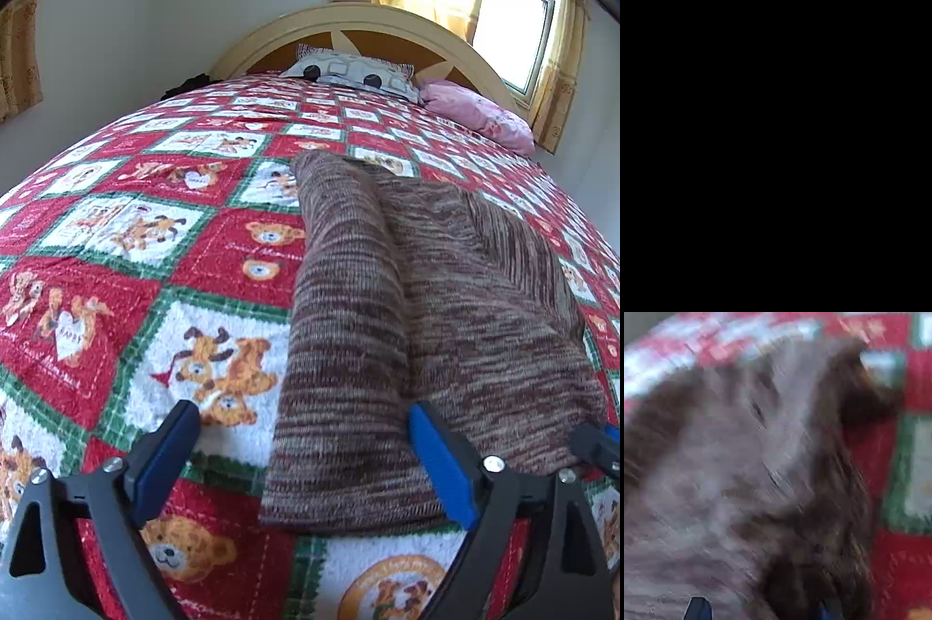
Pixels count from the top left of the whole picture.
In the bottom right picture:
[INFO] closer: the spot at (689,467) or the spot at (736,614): spot at (736,614)
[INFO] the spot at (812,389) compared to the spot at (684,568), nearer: spot at (684,568)
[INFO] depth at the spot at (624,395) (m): 0.463
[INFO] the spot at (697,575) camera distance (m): 0.141
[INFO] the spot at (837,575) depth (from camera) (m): 0.119
